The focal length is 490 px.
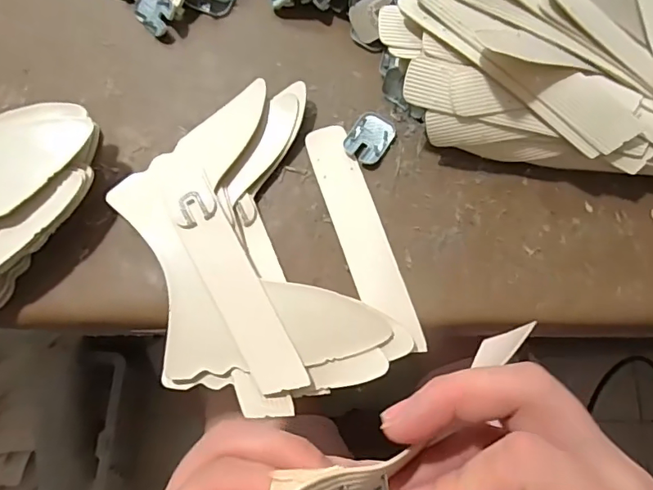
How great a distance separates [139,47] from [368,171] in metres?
0.21

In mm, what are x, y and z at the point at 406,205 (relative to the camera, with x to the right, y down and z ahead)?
(58, -29, 355)

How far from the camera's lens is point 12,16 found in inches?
16.39

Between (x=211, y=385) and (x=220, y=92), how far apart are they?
219 millimetres

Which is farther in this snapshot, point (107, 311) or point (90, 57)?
point (90, 57)

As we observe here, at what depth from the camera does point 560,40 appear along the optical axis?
315mm

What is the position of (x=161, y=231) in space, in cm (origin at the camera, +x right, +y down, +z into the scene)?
(-10.9, -1.0, 33.9)

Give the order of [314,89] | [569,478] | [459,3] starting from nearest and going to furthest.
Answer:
[569,478], [459,3], [314,89]

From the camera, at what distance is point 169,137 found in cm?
38.0

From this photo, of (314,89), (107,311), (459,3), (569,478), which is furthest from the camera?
(314,89)

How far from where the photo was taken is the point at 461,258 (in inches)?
13.42

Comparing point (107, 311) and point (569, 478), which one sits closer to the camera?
point (569, 478)

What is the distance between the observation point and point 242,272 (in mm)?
332

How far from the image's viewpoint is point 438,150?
1.197ft

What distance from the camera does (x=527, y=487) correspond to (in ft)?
0.45

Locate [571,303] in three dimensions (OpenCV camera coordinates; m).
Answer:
(0.168, 0.040, 0.327)

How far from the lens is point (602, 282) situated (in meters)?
0.33

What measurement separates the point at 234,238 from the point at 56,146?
5.10 inches

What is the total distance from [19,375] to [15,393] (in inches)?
1.05

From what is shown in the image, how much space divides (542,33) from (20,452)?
0.90m

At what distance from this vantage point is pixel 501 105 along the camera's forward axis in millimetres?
320

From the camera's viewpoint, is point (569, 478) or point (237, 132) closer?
point (569, 478)

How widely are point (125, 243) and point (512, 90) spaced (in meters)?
0.28
